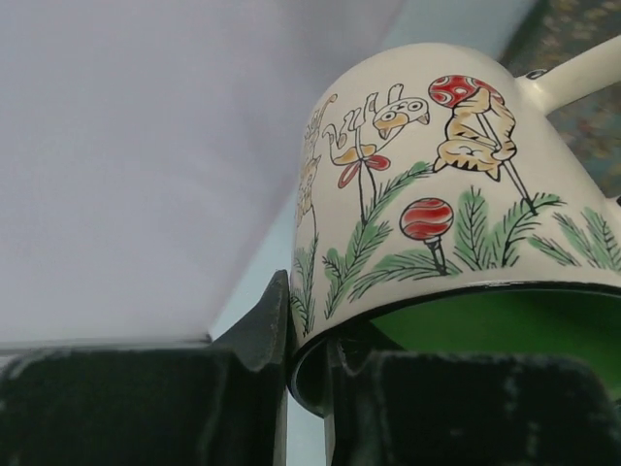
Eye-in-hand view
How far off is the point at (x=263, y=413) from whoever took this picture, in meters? 0.061 m
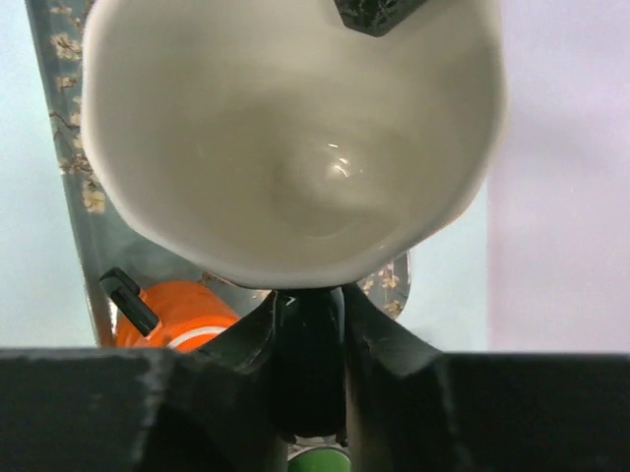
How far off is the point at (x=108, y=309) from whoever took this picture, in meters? 0.282 m
